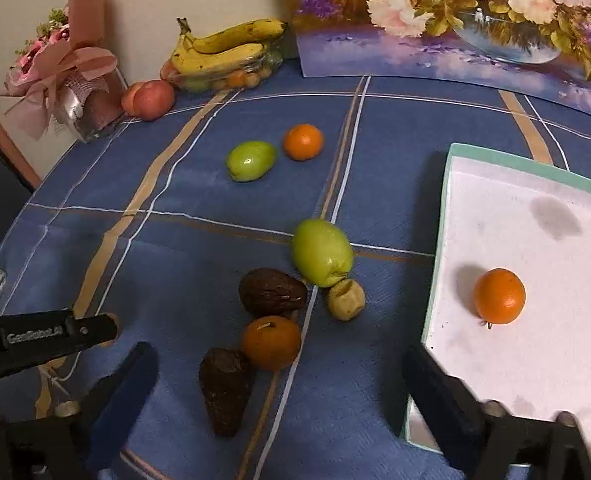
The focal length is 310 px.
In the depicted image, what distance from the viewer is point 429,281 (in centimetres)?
19.6

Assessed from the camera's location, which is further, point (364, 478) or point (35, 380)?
point (35, 380)

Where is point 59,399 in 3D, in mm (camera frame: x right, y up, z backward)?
(-217, -144, -188)

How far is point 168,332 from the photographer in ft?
0.704

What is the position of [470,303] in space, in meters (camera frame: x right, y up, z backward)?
(0.118, -0.040, -0.177)

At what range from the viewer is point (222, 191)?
0.295 m

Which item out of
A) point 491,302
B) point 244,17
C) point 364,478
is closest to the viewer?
point 364,478

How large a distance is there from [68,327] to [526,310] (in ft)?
0.877

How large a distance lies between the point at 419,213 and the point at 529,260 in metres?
0.099

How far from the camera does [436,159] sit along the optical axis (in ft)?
0.849

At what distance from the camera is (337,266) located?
0.618 ft

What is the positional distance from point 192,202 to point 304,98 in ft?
0.670

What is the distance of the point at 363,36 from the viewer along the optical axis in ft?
1.142

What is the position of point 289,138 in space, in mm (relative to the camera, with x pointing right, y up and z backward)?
(-5, 99, -285)

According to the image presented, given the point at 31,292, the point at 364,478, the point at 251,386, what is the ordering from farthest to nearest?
1. the point at 31,292
2. the point at 251,386
3. the point at 364,478

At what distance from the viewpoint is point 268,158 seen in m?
0.286

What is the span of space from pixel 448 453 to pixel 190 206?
0.958 feet

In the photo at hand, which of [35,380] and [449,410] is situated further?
[35,380]

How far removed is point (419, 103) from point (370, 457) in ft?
1.167

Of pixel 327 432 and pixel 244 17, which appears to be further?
pixel 244 17

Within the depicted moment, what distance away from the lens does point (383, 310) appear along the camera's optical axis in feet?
0.628

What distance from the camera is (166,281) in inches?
9.62

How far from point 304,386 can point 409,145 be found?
237 millimetres
